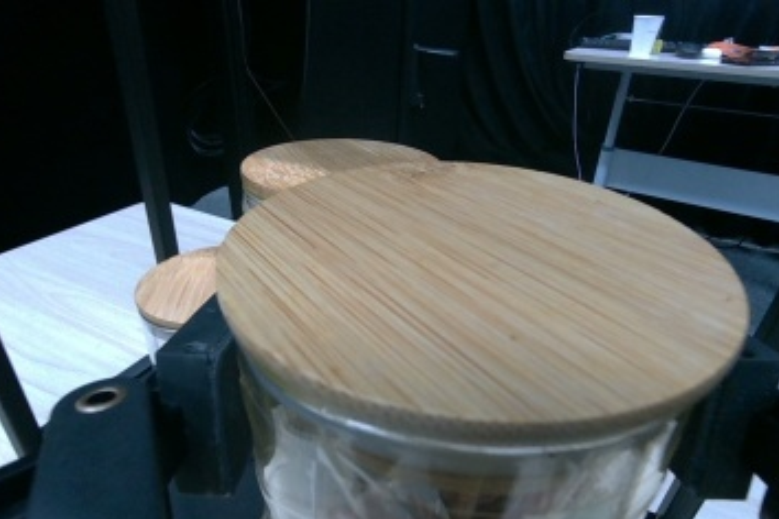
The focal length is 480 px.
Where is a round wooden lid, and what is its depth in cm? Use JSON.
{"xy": [467, 302], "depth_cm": 6.4}
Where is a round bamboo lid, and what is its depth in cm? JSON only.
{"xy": [174, 289], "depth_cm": 20.7}
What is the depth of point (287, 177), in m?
0.138
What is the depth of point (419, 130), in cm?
163.8
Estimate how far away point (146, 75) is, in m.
0.234
